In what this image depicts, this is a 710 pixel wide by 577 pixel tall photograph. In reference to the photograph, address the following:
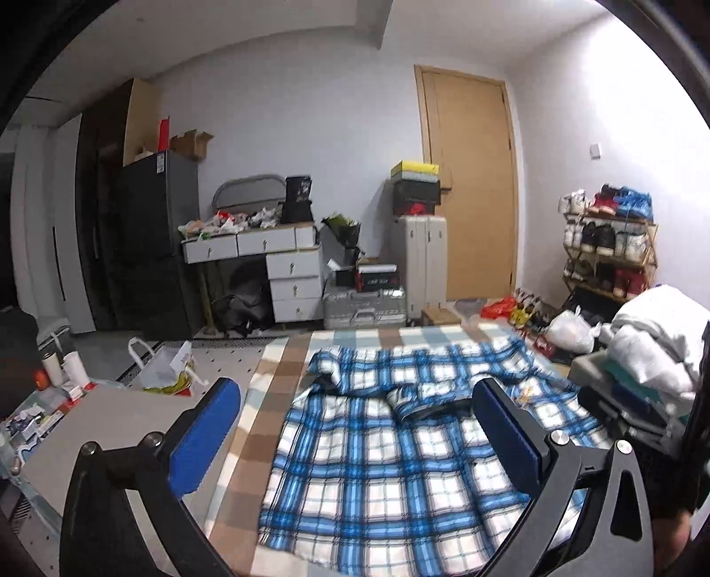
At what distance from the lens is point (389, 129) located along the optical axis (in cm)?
179.2

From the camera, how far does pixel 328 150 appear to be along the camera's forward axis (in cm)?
183.3

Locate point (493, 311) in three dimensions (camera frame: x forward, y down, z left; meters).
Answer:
(1.802, 0.058, -1.002)

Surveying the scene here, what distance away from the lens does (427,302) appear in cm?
172.0

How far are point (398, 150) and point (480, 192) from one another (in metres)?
0.761

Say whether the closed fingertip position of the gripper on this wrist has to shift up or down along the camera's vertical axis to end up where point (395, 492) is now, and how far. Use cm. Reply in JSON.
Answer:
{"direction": "down", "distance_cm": 22.3}

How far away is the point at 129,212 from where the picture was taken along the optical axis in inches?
55.11

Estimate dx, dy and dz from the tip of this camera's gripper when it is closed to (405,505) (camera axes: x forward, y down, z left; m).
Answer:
(0.153, 0.231, -0.067)

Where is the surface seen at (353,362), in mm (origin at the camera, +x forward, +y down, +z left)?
(601, 132, 3)

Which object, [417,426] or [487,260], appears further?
[487,260]

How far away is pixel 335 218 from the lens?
1765 millimetres

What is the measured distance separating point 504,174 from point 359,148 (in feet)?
4.156

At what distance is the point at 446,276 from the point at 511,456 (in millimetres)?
1700

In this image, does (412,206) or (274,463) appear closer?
(274,463)

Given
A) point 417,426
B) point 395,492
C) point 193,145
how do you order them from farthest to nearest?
point 193,145, point 417,426, point 395,492

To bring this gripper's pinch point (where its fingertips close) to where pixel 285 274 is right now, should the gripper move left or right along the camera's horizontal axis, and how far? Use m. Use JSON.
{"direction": "left", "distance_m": 0.437}

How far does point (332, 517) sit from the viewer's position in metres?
0.271

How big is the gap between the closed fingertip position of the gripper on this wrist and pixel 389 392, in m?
0.397

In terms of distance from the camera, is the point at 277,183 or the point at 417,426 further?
the point at 277,183

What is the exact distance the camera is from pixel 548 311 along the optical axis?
5.284 feet

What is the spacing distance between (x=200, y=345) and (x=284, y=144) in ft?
5.299

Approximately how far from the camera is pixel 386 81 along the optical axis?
163.9cm

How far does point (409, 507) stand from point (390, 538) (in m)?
0.053

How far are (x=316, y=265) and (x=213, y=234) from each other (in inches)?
28.48

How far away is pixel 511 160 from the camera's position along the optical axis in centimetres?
186.7

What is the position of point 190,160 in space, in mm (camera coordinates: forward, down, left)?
(1612, -1107, 1267)

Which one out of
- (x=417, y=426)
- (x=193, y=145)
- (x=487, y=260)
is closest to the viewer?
(x=417, y=426)
